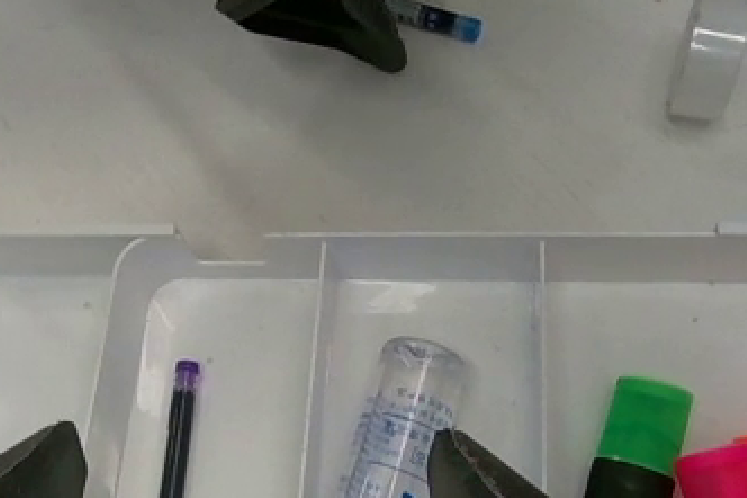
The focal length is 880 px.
Hand placement for shoving the small tape roll at pixel x=716, y=50 away from the gripper: right or left side of it, from the camera's view?
[A] right [B] left
B

If the robot turns its camera a little to the right, does the small tape roll at pixel x=716, y=50 move toward the middle of the view?
[A] yes [B] no
A

